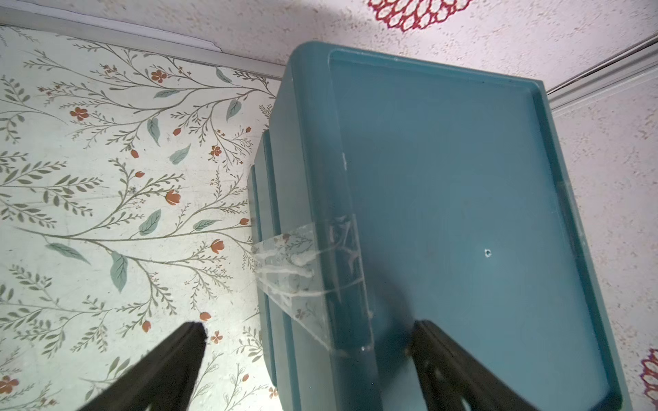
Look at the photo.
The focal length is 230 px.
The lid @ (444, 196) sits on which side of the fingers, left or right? The lid @ (444, 196)? right.
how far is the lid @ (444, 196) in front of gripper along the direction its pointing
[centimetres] 4cm in the pointing direction.
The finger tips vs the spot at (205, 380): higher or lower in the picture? In the picture, the finger tips appear higher than the spot at (205, 380).
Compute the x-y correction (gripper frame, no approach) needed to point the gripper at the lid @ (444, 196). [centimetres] It's 7cm right and 4cm up.
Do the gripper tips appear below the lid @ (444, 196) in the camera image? Yes.
